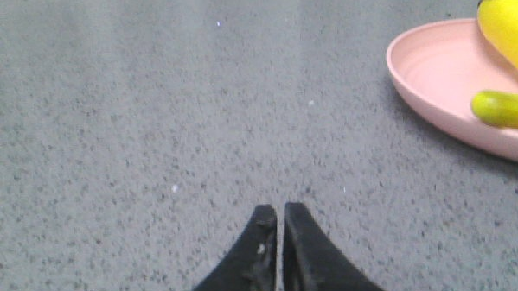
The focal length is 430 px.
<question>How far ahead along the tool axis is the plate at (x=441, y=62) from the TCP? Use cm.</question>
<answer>Around 24 centimetres forward.</answer>
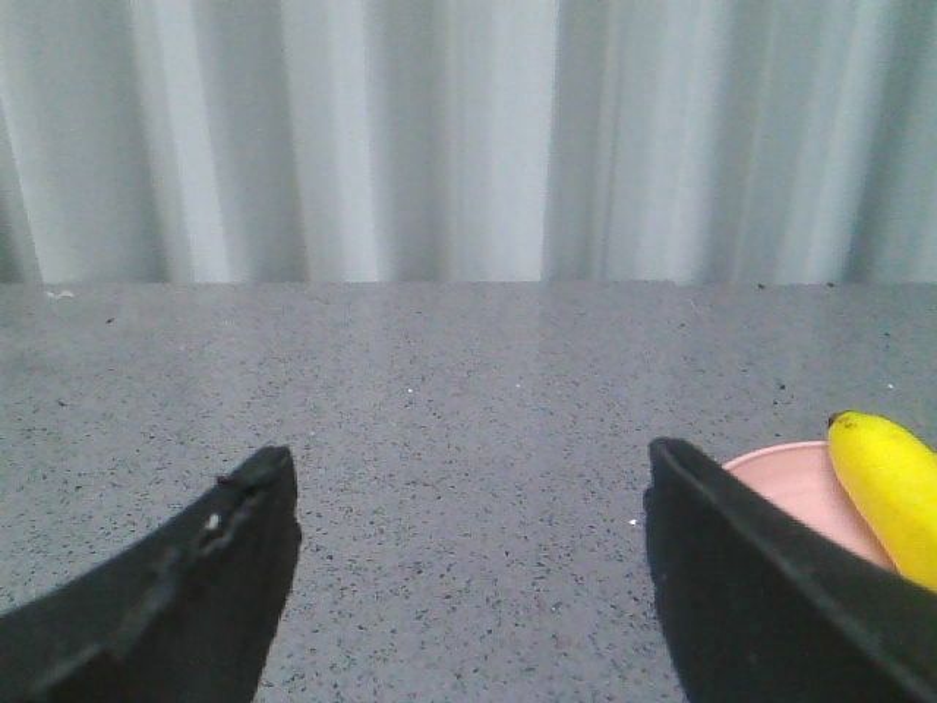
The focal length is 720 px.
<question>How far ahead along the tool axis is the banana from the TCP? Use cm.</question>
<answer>Around 19 centimetres forward.</answer>
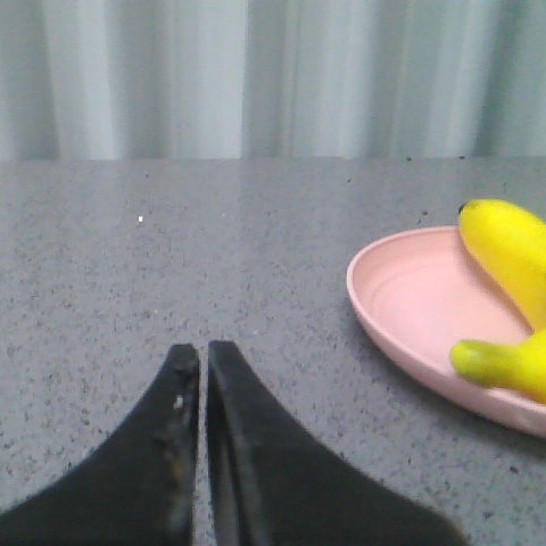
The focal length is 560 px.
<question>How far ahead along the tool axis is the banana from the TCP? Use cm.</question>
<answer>Around 20 centimetres forward.</answer>
